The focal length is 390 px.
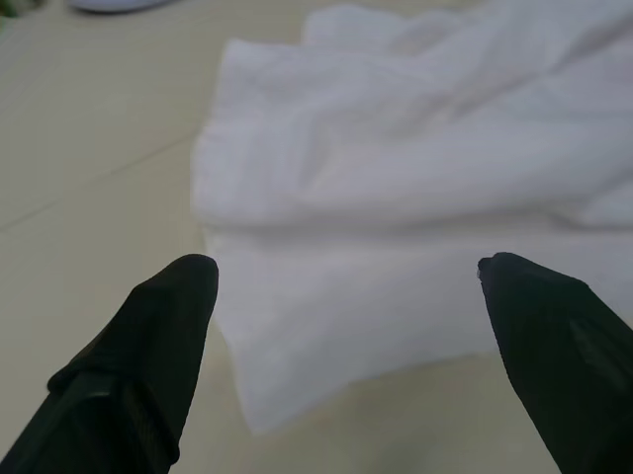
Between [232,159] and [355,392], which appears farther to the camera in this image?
[232,159]

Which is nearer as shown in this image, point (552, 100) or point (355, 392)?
point (355, 392)

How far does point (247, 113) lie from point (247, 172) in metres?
0.049

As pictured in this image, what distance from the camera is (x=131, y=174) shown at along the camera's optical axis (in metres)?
0.263

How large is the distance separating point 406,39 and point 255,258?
0.215 metres

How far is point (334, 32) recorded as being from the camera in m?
0.321

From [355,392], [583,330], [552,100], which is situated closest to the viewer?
[583,330]

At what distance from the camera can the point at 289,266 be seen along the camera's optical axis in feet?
0.669

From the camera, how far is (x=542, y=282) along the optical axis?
0.075 m

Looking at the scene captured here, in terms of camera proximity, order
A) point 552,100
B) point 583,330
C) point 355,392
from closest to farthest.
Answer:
point 583,330
point 355,392
point 552,100

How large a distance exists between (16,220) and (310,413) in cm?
23.2

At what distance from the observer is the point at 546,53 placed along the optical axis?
26.7cm

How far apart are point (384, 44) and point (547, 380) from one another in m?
0.291

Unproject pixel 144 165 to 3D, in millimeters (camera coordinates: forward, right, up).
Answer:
(266, -116, 49)

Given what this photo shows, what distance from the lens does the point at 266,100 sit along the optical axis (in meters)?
0.266

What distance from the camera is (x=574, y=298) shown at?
6.8 centimetres

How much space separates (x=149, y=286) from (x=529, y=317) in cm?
7.4

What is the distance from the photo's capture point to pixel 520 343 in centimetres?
7.9

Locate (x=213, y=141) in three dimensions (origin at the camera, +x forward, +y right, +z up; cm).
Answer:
(26.7, -7.0, 6.6)

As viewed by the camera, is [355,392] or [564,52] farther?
[564,52]

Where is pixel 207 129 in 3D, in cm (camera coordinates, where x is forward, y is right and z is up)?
(27.5, -7.6, 7.6)

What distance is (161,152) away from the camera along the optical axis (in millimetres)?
270
